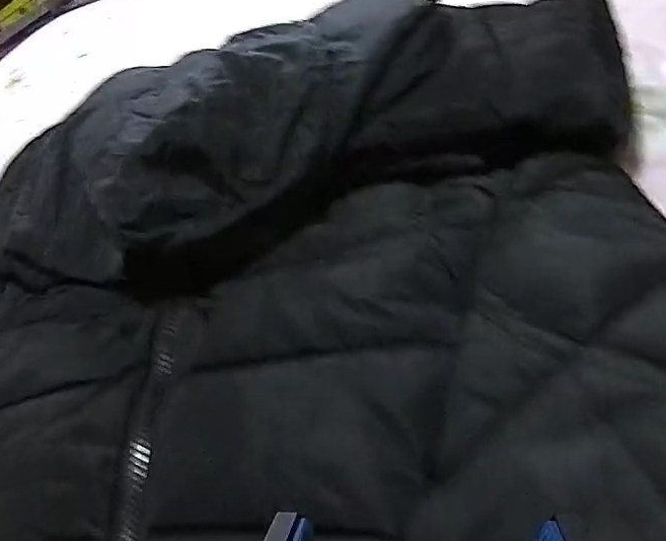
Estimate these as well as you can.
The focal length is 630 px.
the spot at (588, 271) observed depth: 8.2 in
the spot at (212, 285) depth (from camera): 11.8 in
3D distance between the spot at (475, 128) and the spot at (188, 397): 7.7 in
